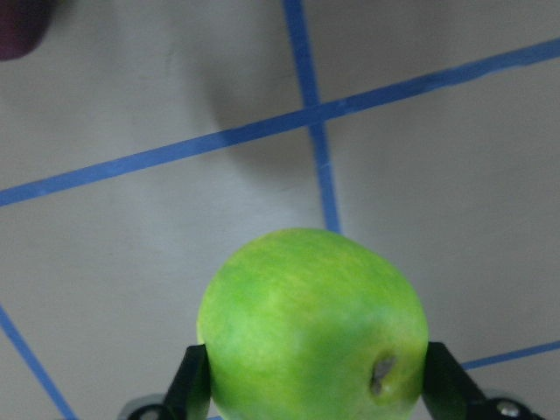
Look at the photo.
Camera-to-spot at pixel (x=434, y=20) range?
21.7 centimetres
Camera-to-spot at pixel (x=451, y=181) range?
26.1 centimetres
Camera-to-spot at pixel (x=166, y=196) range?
25.3 centimetres
